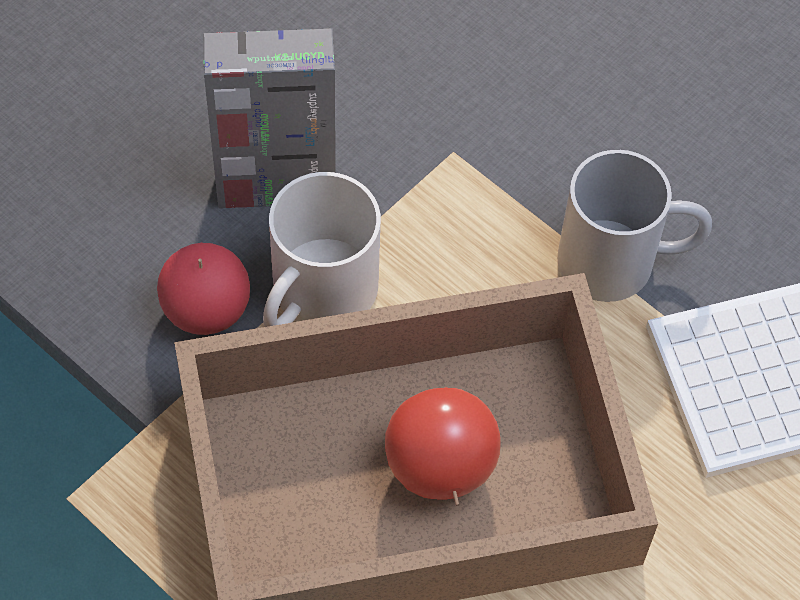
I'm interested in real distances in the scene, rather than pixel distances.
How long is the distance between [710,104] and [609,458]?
0.36 metres

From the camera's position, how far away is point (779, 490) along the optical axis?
4.534ft

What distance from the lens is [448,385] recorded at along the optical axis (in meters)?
1.41

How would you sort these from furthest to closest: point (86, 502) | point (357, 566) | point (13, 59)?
point (13, 59) → point (86, 502) → point (357, 566)

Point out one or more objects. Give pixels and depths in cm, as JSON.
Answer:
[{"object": "box", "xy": [269, 110], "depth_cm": 137.8}]

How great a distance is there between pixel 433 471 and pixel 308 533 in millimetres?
110

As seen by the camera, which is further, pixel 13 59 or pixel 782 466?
pixel 13 59

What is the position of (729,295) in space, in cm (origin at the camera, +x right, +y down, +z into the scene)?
(25.4, -0.3, 146.3)

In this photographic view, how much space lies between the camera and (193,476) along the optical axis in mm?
1375

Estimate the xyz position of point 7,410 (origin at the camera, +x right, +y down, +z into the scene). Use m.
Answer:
(-0.503, 0.142, 2.434)

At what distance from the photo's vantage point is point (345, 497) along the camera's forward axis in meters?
1.37

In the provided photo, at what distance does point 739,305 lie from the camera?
4.727 feet

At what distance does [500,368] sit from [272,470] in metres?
0.19

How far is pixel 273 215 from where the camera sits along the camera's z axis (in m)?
1.38

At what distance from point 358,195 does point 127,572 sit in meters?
1.06

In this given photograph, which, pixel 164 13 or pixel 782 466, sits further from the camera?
pixel 164 13

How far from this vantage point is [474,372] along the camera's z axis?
1.42 meters

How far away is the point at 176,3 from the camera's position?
5.208 ft
